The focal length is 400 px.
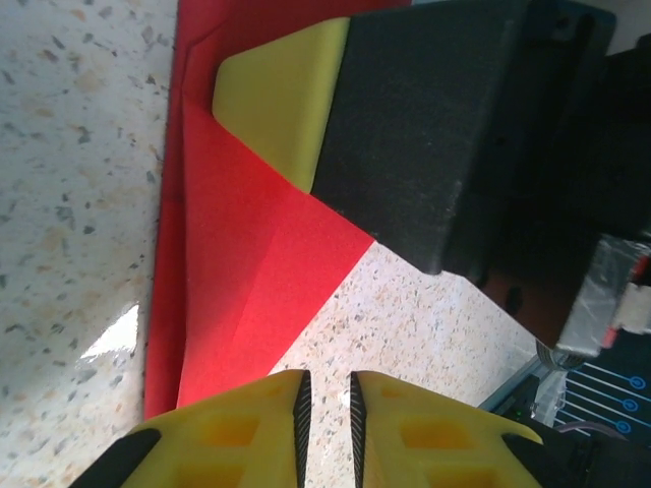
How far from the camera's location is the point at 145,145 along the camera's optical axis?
97 mm

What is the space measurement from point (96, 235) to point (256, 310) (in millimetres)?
57

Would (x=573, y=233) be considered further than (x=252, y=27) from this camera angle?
No

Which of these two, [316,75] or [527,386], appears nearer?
[316,75]

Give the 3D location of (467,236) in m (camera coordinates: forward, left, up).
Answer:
(0.091, -0.033, 0.002)

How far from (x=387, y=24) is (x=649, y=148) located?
5.1 centimetres

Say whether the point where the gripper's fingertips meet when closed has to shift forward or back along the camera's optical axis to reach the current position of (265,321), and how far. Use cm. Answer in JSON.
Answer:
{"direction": "forward", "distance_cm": 4.6}

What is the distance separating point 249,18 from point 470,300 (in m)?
0.226

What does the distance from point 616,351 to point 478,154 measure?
668 mm

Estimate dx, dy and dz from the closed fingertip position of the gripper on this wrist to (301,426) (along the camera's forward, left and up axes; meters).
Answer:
(-0.013, 0.006, -0.003)

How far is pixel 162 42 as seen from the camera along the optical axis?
0.094 m

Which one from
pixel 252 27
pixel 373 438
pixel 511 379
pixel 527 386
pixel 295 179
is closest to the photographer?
pixel 373 438

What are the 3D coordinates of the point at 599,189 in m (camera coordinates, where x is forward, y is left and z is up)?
(0.074, -0.052, 0.010)

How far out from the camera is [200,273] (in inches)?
4.53

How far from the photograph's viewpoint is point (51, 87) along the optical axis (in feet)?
0.264

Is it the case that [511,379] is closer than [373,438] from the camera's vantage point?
No

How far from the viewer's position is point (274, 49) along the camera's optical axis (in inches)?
3.37

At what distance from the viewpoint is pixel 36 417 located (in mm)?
93

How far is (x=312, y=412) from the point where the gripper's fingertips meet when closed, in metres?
0.088

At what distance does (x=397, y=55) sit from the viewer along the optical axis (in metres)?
0.076

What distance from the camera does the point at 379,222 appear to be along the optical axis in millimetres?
84

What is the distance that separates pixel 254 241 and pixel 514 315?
0.078m

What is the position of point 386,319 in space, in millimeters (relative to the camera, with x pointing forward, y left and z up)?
(197, -30, -38)

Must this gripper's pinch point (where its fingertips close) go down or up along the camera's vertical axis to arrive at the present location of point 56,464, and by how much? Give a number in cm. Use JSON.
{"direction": "down", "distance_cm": 2.1}

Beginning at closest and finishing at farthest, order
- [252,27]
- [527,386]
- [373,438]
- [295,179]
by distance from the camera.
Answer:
[373,438]
[295,179]
[252,27]
[527,386]

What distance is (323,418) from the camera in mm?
178

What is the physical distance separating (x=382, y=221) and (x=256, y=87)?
0.042 meters
